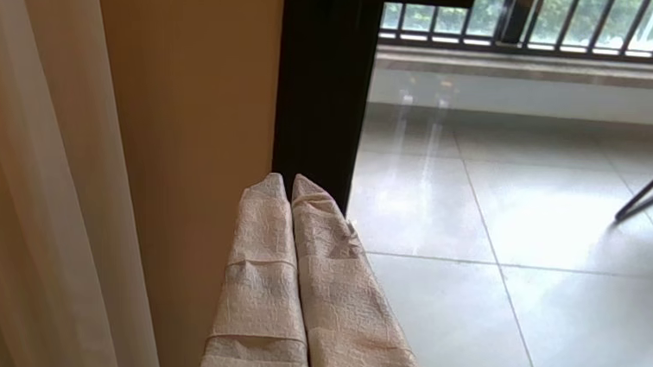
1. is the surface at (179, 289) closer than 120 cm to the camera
yes
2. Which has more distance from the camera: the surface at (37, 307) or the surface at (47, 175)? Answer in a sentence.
It's the surface at (37, 307).
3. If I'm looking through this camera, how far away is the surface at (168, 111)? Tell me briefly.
Close to 57.4 cm.
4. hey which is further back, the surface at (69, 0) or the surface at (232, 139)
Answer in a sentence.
The surface at (232, 139) is the more distant one.
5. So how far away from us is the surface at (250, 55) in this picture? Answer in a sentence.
The surface at (250, 55) sits about 54.9 cm away.
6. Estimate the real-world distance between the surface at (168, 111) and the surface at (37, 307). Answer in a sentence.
That's roughly 24.3 cm.
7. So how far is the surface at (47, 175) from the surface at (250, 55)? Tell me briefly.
~21.8 cm
